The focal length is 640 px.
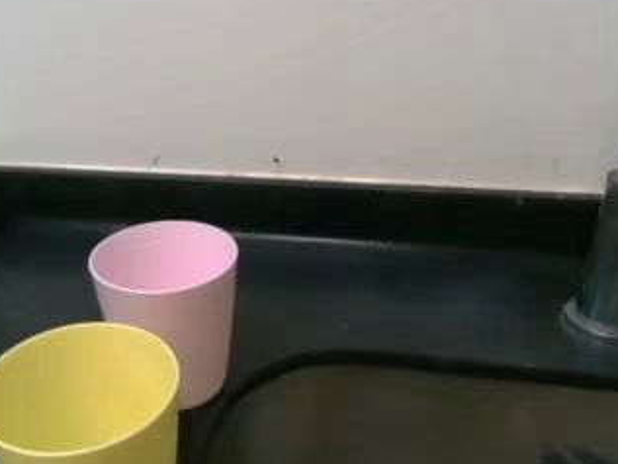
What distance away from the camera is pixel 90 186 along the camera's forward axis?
0.52 m

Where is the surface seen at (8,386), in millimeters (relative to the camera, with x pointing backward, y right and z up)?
(-238, -118, -61)

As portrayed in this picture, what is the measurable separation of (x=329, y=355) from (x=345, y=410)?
0.109ft

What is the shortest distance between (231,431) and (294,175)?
23.2cm

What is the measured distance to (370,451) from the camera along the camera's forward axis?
34.8 centimetres

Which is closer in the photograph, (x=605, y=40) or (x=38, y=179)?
(x=605, y=40)

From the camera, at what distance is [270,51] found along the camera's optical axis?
0.47 meters

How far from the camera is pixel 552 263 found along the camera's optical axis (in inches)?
19.61

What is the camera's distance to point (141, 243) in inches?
13.24

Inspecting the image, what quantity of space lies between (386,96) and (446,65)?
0.05 metres

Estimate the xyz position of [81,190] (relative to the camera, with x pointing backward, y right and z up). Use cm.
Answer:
(-52.3, -19.3, 3.5)

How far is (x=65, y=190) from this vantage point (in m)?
0.53

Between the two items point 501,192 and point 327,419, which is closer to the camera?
point 327,419

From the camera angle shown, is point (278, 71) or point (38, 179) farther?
point (38, 179)

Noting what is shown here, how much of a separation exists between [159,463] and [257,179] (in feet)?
0.99

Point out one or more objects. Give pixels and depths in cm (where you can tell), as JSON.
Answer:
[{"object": "yellow loose cup", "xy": [79, 435]}, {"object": "pink loose cup", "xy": [165, 308], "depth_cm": 29.4}]

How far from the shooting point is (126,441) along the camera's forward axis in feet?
0.69

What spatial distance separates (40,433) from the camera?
254 millimetres
